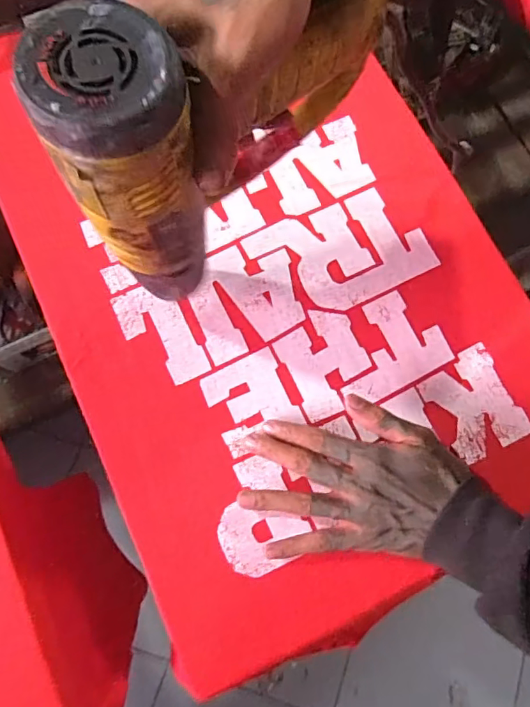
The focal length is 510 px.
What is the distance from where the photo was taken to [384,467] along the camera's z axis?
0.376 meters

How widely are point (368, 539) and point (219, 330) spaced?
21.5 centimetres

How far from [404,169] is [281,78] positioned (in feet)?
0.865

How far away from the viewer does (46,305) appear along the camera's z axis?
1.547 ft

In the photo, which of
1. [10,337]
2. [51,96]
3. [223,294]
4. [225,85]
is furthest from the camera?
[10,337]

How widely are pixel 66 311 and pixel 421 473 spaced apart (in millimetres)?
331

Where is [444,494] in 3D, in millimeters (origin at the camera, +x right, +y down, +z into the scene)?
(131, 103, 361)

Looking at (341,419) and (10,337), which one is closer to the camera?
(341,419)

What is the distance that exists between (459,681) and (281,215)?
121.8cm

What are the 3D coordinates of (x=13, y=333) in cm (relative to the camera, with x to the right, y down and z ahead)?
(-48.0, -3.7, 101.5)

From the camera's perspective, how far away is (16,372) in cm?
107.8

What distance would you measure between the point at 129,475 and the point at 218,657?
0.156m

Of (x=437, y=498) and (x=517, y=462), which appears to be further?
(x=517, y=462)

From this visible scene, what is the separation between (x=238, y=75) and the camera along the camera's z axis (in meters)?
0.246

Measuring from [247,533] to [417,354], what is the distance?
0.211 metres

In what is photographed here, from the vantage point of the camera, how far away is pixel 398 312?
45.8 cm

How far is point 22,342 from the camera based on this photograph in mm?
983

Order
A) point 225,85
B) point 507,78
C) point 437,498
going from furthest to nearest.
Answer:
point 507,78, point 437,498, point 225,85

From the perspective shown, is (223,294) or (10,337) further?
(10,337)

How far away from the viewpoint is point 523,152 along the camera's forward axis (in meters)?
1.169

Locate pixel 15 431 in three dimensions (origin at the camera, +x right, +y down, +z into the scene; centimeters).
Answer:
(-50.1, 15.9, 106.3)

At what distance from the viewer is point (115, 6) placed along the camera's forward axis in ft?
0.764

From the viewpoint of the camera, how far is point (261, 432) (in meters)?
0.424
